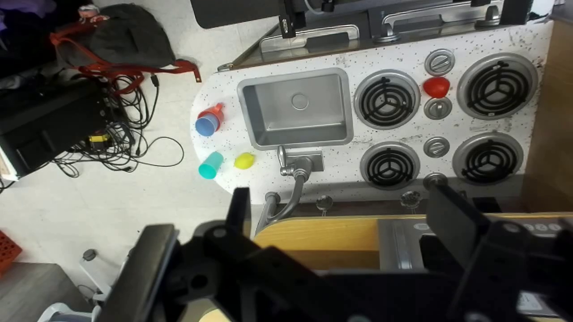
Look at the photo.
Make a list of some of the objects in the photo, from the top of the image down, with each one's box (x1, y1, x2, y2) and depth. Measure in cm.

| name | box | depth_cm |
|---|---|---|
| black coil burner | [466, 61, 530, 117] | 63.1 |
| metal sink | [238, 68, 353, 150] | 80.6 |
| red toy tomato | [423, 77, 450, 98] | 64.7 |
| black coil burner | [359, 77, 415, 127] | 68.9 |
| orange cup | [197, 103, 224, 131] | 75.8 |
| blue cup | [195, 113, 219, 137] | 74.0 |
| black coil burner | [461, 140, 518, 184] | 71.2 |
| metal faucet | [256, 146, 313, 233] | 75.7 |
| black coil burner | [365, 148, 415, 188] | 76.9 |
| blue cup | [198, 152, 223, 179] | 80.4 |
| yellow lemon | [234, 153, 255, 169] | 81.4 |

